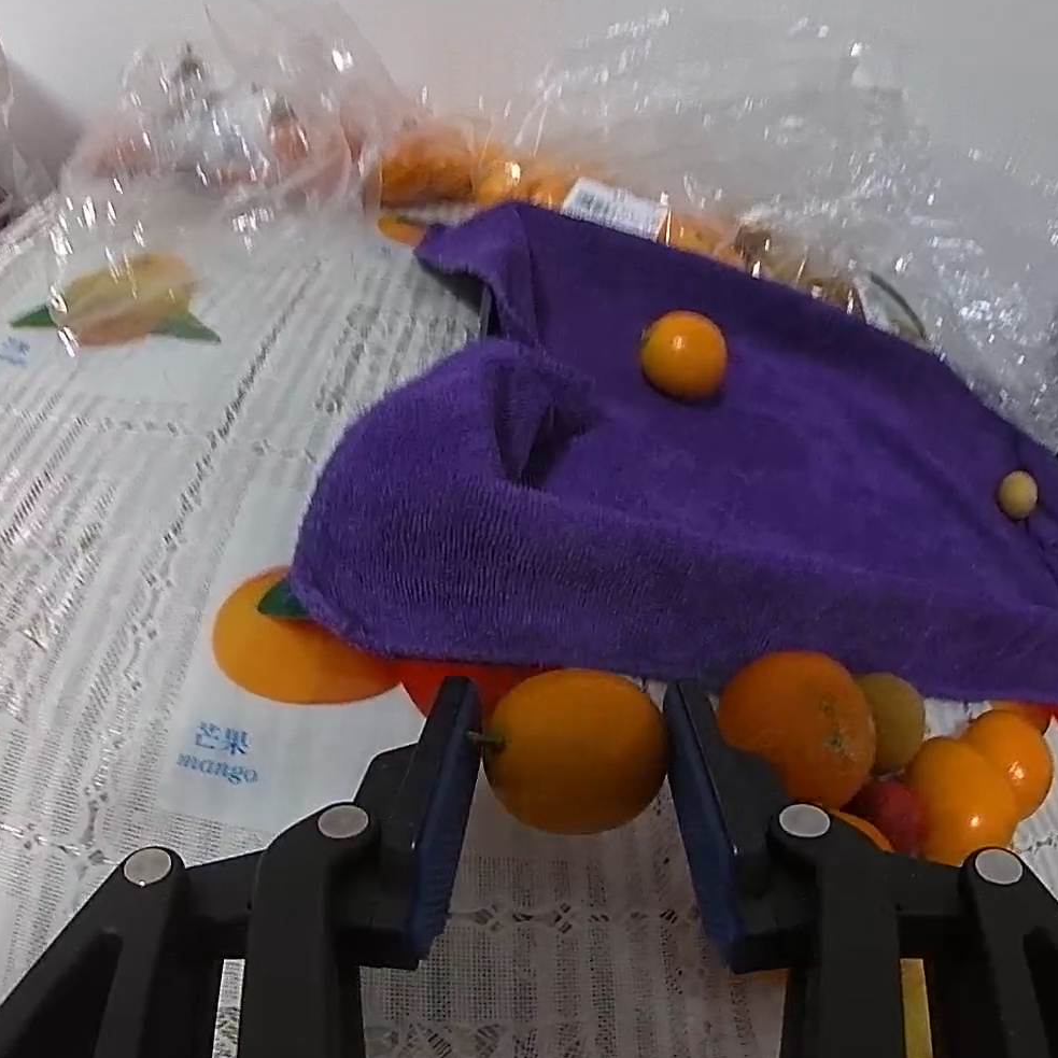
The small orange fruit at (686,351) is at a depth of 0.243 m.
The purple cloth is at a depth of 0.140 m.
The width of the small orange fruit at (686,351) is 0.034 m.
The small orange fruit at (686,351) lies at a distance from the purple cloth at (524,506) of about 0.132 m.
